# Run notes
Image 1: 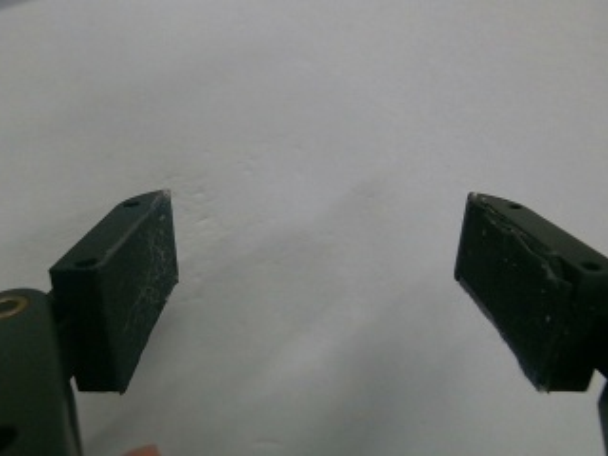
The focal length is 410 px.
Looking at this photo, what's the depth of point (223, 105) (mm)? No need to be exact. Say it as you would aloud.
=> one hundred forty-five millimetres
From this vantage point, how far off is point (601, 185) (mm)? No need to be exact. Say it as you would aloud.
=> one hundred sixty-six millimetres
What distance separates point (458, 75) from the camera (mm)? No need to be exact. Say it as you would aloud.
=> one hundred seventy-two millimetres
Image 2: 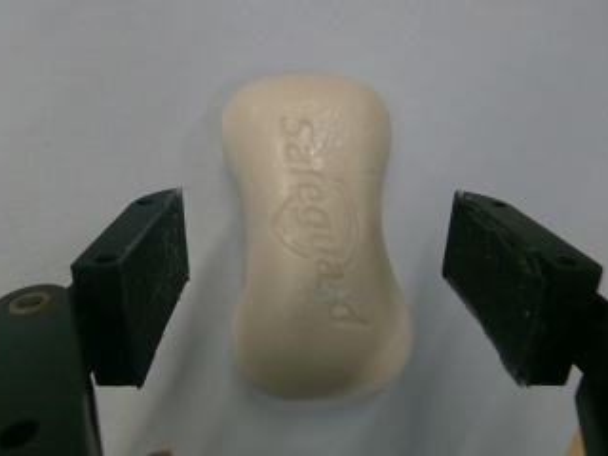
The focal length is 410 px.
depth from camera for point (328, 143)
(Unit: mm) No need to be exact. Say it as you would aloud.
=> one hundred twelve millimetres
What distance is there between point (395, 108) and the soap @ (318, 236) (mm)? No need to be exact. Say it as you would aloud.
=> sixty-five millimetres
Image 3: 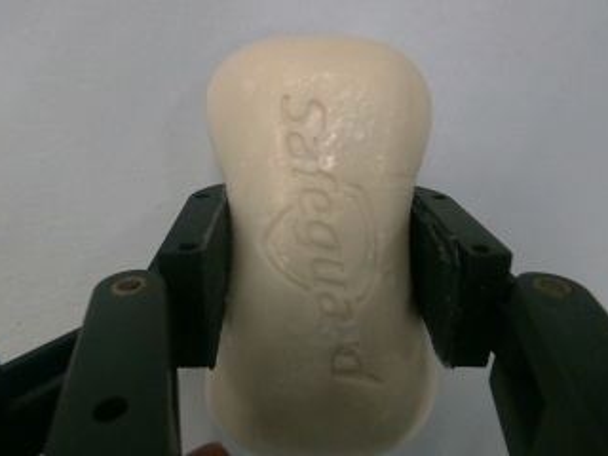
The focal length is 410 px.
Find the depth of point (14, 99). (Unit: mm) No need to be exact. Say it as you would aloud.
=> one hundred six millimetres
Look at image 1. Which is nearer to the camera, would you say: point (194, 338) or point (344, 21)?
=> point (194, 338)
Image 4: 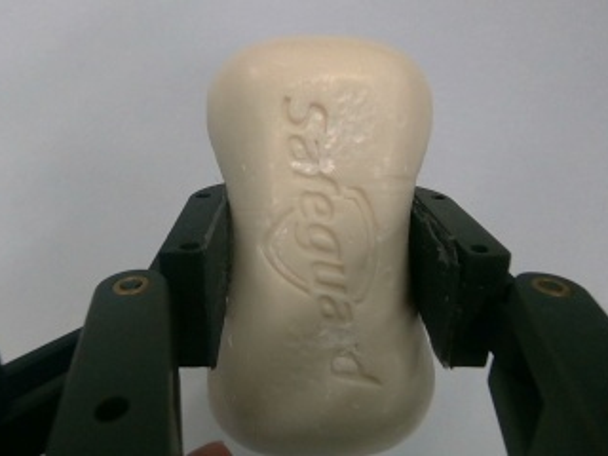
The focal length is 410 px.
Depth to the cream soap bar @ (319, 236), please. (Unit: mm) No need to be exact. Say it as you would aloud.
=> seventy-eight millimetres
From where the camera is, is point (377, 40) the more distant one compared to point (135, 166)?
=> yes
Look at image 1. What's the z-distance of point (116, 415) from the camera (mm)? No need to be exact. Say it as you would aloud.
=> one hundred four millimetres
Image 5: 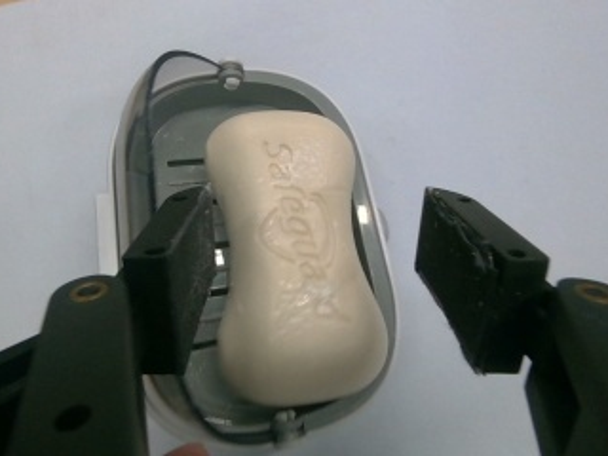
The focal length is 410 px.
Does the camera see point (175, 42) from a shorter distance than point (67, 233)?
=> no
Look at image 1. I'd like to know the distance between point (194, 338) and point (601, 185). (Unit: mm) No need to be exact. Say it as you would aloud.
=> one hundred sixty-four millimetres
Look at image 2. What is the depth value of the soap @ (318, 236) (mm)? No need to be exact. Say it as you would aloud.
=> one hundred eight millimetres
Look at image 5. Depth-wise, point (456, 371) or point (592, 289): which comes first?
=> point (592, 289)
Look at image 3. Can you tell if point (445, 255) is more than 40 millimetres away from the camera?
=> yes
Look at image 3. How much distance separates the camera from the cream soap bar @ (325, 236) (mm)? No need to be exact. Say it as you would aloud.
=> eighty-three millimetres
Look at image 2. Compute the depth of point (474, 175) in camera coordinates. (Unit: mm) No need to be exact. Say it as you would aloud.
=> one hundred forty-seven millimetres
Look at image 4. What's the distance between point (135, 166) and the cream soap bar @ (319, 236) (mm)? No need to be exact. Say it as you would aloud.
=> one hundred twenty millimetres
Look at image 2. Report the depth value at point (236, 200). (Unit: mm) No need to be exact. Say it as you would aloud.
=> one hundred thirty-seven millimetres
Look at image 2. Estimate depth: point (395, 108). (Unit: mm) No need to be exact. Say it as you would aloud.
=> one hundred forty-six millimetres
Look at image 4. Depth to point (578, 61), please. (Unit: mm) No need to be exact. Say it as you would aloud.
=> two hundred thirteen millimetres
